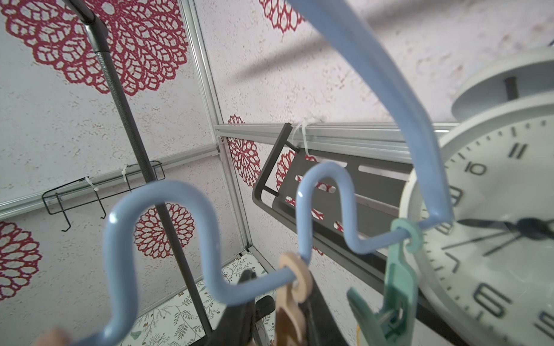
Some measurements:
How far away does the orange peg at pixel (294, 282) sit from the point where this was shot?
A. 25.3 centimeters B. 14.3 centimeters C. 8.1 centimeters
C. 8.1 centimeters

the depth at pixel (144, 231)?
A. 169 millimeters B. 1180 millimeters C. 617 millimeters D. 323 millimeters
C. 617 millimeters

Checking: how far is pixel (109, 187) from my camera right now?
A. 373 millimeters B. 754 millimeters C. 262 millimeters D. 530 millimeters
D. 530 millimeters

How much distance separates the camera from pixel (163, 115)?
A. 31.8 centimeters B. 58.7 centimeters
B. 58.7 centimeters

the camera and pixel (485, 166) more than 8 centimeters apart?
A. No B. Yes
B. Yes

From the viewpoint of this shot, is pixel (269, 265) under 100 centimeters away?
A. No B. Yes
B. Yes

